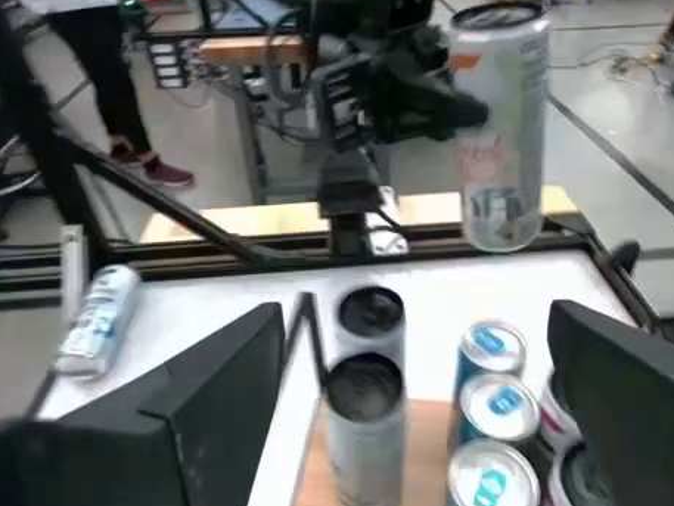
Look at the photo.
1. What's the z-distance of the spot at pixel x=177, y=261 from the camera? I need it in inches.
29.5 inches.
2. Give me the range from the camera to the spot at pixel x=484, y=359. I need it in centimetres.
34.9 centimetres.
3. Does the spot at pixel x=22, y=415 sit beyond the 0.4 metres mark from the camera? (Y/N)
Y.
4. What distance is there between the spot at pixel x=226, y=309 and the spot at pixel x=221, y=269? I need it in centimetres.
7.9 centimetres.
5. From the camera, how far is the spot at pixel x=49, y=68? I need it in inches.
150.3 inches.
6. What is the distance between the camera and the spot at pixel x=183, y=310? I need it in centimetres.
67.7 centimetres.
